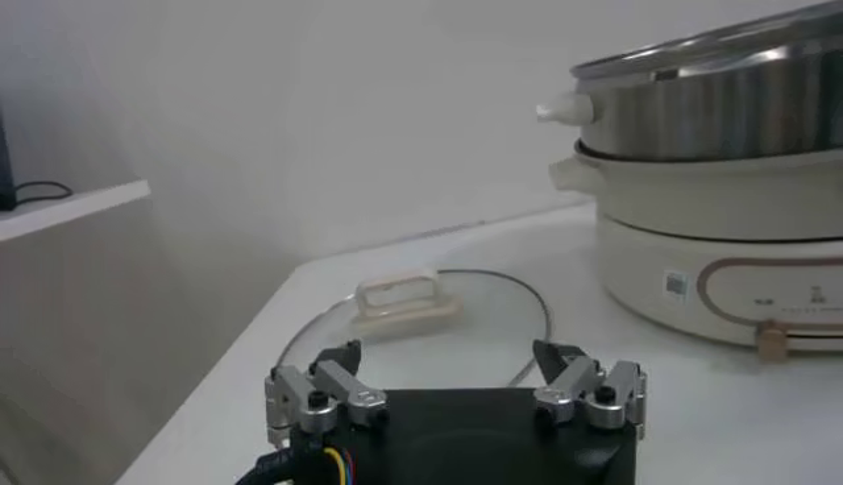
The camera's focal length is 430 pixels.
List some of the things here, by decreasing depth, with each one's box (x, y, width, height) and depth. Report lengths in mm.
- black electronic device: [0, 115, 17, 96], 544 mm
- glass pot lid: [279, 269, 273, 120], 452 mm
- white wall shelf: [0, 181, 150, 60], 429 mm
- white electric cooker: [537, 1, 306, 359], 276 mm
- stainless steel steamer pot: [539, 1, 304, 161], 245 mm
- glass pot lid: [572, 1, 271, 79], 227 mm

